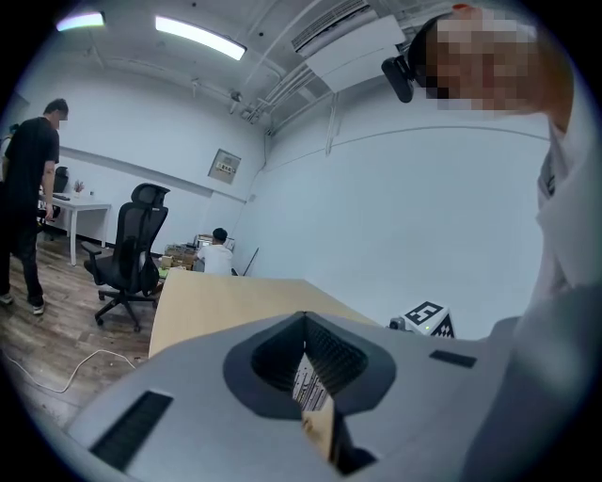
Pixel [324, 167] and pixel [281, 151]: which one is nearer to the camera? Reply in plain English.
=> It's pixel [324, 167].
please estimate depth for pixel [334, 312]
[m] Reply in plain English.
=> Around 0.77 metres.
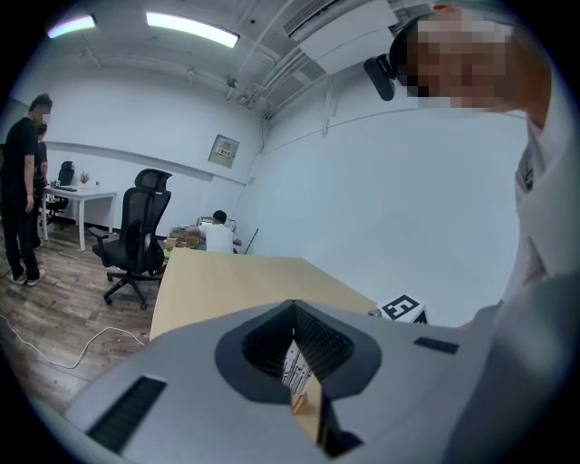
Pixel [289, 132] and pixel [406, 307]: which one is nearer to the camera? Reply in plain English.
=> It's pixel [406, 307].
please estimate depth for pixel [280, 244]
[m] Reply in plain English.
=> Around 1.58 metres.
